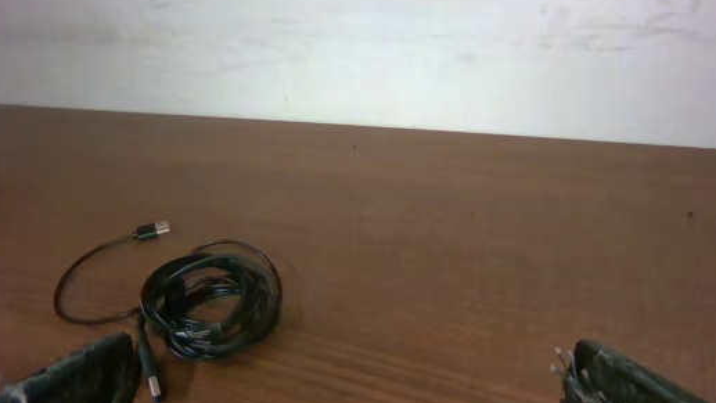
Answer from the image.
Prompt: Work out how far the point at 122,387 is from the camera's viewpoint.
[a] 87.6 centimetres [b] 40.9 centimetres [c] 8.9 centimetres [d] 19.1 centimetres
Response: c

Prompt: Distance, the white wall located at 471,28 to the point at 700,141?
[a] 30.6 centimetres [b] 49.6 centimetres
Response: a

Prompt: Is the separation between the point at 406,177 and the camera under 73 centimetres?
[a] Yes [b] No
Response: a

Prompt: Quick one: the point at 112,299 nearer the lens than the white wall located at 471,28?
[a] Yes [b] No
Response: a

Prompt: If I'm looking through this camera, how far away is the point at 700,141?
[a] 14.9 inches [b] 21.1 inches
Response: b

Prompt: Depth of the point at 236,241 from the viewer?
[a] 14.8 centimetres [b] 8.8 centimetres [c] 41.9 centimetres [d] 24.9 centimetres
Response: c

